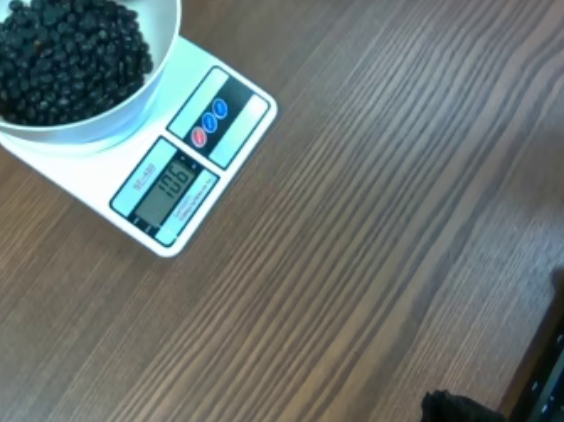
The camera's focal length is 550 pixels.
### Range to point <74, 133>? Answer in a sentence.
Point <74, 133> sits about 32.5 centimeters away.

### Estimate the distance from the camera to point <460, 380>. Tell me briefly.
Depth: 41.9 centimeters.

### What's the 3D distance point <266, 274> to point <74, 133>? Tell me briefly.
roughly 17.4 centimeters

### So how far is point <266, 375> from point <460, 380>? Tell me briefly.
roughly 14.1 centimeters

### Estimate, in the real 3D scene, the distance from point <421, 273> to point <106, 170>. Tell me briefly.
Approximately 24.8 centimeters.

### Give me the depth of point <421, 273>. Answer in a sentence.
That's 43.6 centimeters.

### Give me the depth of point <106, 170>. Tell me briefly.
Depth: 38.5 centimeters.

